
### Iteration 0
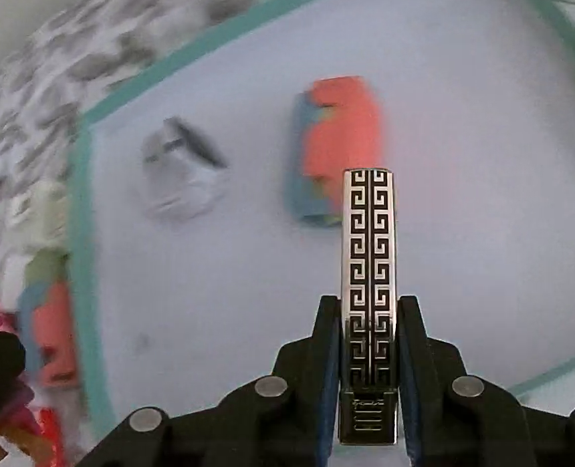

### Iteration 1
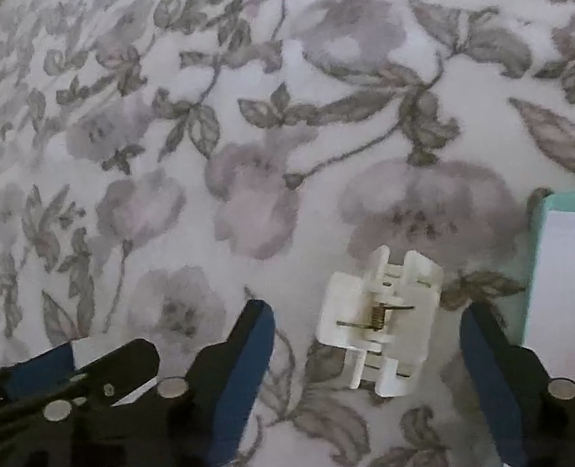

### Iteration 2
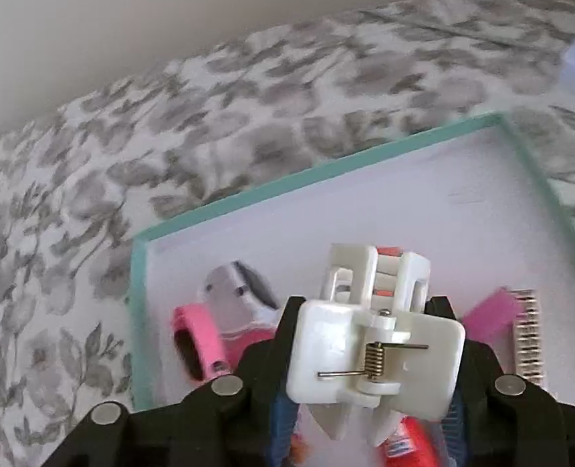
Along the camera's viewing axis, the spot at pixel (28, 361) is 33.7 cm out.
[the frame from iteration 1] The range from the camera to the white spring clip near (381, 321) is 12.3 cm.
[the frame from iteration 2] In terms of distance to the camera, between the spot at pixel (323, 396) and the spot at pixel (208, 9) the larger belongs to the spot at pixel (208, 9).
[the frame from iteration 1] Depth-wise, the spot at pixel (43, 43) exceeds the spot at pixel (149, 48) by 9.0 cm.
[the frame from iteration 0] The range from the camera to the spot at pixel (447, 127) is 18.2 cm.
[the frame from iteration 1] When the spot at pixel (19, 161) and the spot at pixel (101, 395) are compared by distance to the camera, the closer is the spot at pixel (101, 395).
